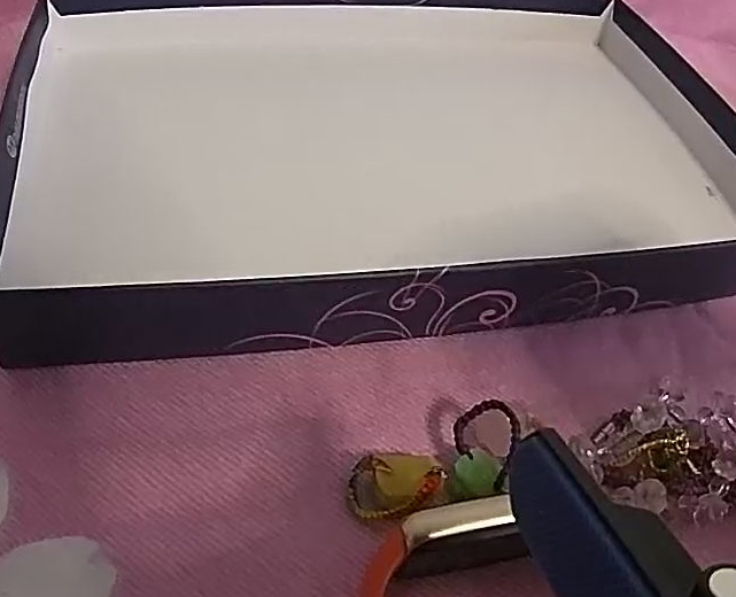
What's the distance to the point at (544, 358) from the camera position?
That's 21.4 centimeters.

What's the distance to the shallow navy box seen at (403, 311) from the camera position?
That's 19.7 centimeters.

What's the distance to the point at (296, 216) from the camera position?
That's 23.7 centimeters.

What's the distance to the point at (441, 160) from the camera position?
That's 27.1 centimeters.

What's the distance to the point at (24, 505) from the camera position?
That's 15.3 centimeters.

What's the distance to the point at (421, 326) from the camera position?
That's 20.6 centimeters.

How far away from the viewer does the point at (69, 23) sit?
It's about 28.1 centimeters away.

